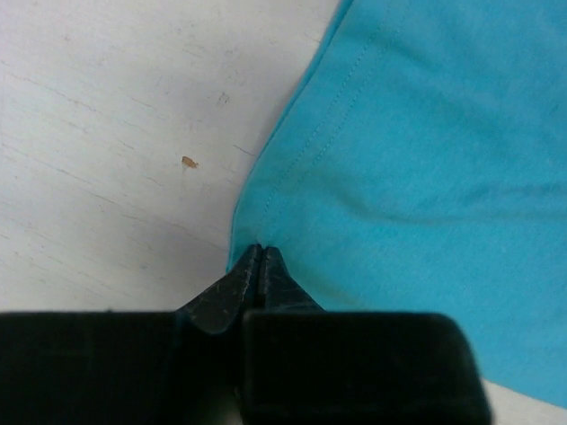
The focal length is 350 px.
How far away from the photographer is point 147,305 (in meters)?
0.166

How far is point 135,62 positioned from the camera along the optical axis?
13.6 centimetres

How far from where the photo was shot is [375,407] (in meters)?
0.029

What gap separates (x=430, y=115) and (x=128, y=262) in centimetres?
14.2

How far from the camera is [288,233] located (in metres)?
0.148

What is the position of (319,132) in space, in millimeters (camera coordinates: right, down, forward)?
(14, -31, 136)

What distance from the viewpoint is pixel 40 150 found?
0.494 ft

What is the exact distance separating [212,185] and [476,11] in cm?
11.4

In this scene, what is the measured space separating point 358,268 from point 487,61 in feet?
0.294

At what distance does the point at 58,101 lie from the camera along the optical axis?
5.66 inches

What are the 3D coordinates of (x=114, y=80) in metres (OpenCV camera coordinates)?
(-0.067, -0.053, 0.139)

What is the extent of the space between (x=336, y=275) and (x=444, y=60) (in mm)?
92

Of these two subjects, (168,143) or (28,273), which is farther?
(28,273)

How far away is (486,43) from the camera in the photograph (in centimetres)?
12.2

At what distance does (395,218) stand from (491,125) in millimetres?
48

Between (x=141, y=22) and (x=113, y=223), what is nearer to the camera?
(x=141, y=22)

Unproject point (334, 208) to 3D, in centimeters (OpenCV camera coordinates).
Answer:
(2.1, -0.2, 14.4)

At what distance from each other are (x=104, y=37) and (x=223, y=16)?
0.158 feet

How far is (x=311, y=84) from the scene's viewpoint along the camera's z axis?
0.131 metres

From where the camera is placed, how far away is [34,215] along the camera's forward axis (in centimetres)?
16.0
